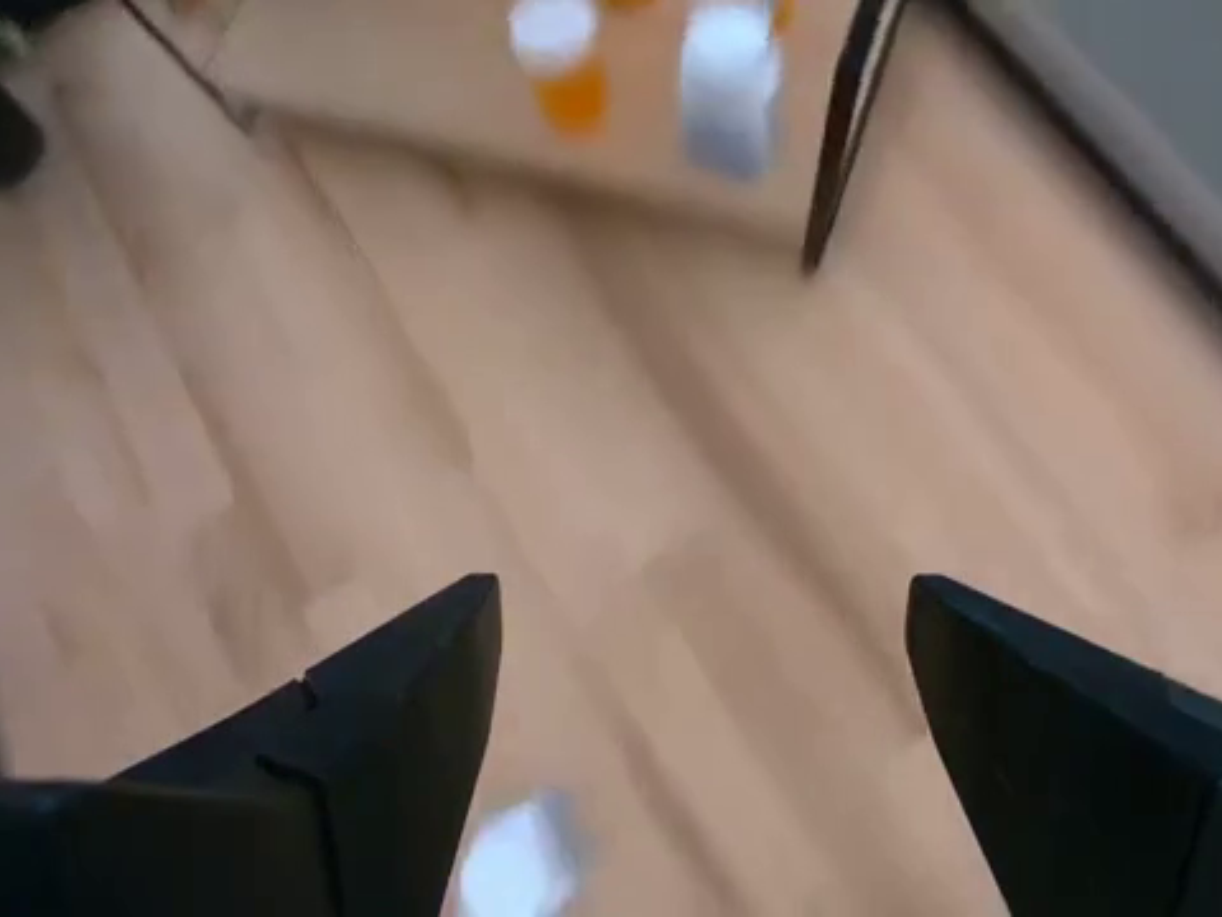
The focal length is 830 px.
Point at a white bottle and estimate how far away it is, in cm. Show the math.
Location: (729, 49)
Endpoints: (681, 91), (777, 91)
Span in the image = 777 - 681 = 96 px
True span ≈ 4.7 cm
Distance = focal length * true span / span in the image = 830 * 4.7 / 96 = 40.6 cm
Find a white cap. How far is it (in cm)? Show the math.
Location: (553, 39)
Endpoints: (512, 36), (594, 36)
Span in the image = 594 - 512 = 82 px
True span ≈ 4.2 cm
Distance = focal length * true span / span in the image = 830 * 4.2 / 82 = 42.5 cm
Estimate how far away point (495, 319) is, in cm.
50.8
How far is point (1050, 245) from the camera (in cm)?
47.5
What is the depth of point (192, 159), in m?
0.564
